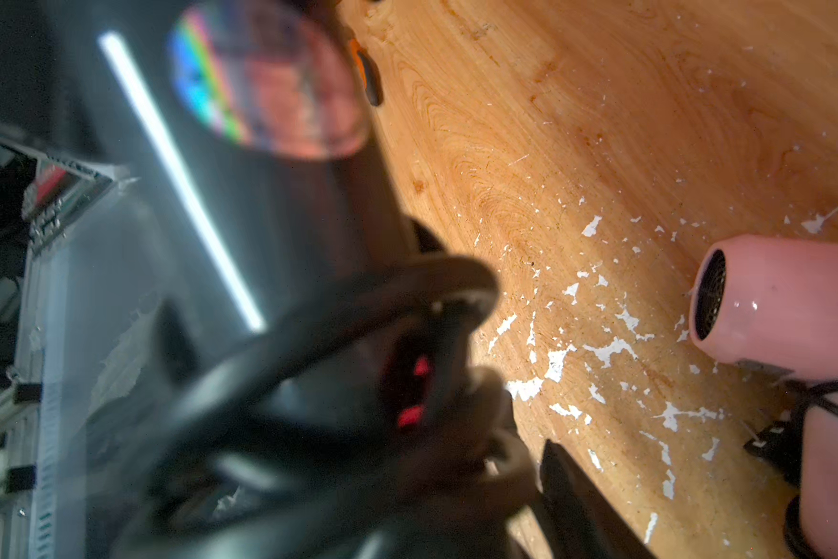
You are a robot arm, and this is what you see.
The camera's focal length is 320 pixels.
Q: Still short of the pink hair dryer at [807, 309] after the jaws advance 0.1 metres straight ahead? Answer yes or no.
A: No
Q: Horizontal and vertical move so the jaws point at the pink hair dryer at [807, 309], in meters? Just the number. Use signs: + is left and up.
A: (-0.175, +0.005)
